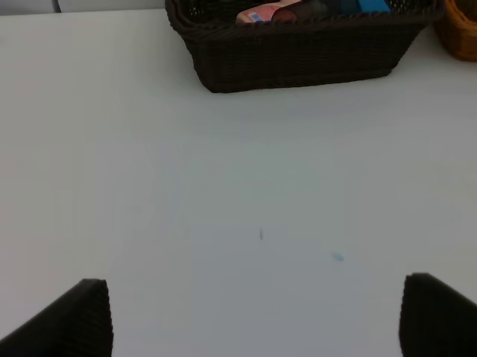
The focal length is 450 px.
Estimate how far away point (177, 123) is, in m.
0.50
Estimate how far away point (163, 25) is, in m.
0.60
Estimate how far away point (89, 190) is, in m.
0.45
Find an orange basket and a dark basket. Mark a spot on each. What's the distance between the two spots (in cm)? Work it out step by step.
Orange basket: at (461, 37), depth ≈ 54.7 cm
Dark basket: at (298, 56), depth ≈ 49.4 cm
Difference in the image plane ≈ 20.5 cm
Depth difference = 54.7 − 49.4 = 5.3 cm
Straight-line distance = √(difference in the image plane² + depth difference²) = √(20.5² + 5.3²) = 21.2 cm
